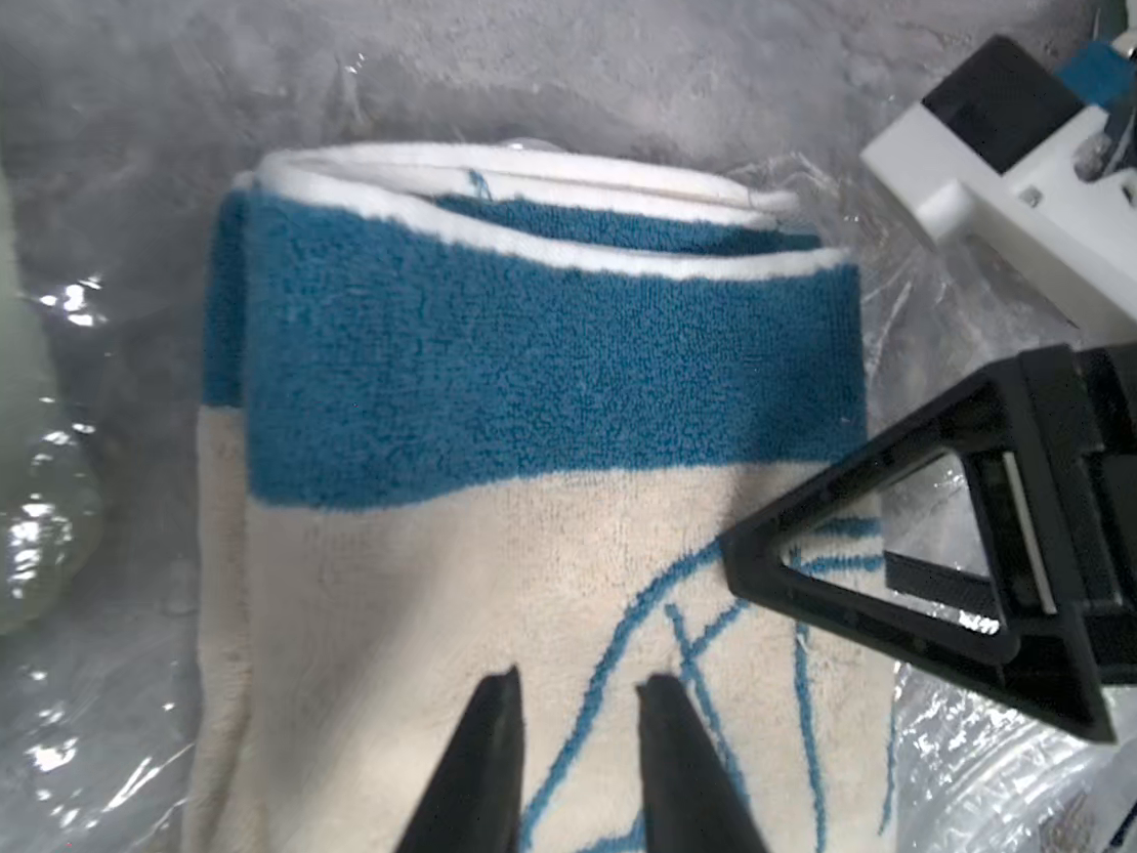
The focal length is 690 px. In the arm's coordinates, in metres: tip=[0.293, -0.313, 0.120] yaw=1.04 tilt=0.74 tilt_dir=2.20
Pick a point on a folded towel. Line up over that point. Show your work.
Folded towel: pixel (465, 513)
Going straight down, the gripper lands at: (482, 629)
Gap right in the image ≈ -0.005 m
Gap up in the image ≈ 0.025 m
Image right, in the arm's axes = (cos(yaw), sin(yaw)) = (cos(1.04), sin(1.04)) = (0.506, 0.862)
Image up, in the arm's axes = (-sin(yaw), cos(yaw)) = (-0.862, 0.506)
Move = gap right × image right + gap up × image up = -0.005 × (0.506, 0.862) + 0.025 × (-0.862, 0.506) = (-0.024, 0.008) m
New position = tip + move = (0.293, -0.313) + (-0.024, 0.008) = (0.269, -0.305) m
Length of the move = √((-0.024)² + 0.008²) = 0.025 m
Lined up to begin with (within 0.02 m)? 0.025 ≥ 0.02, so no
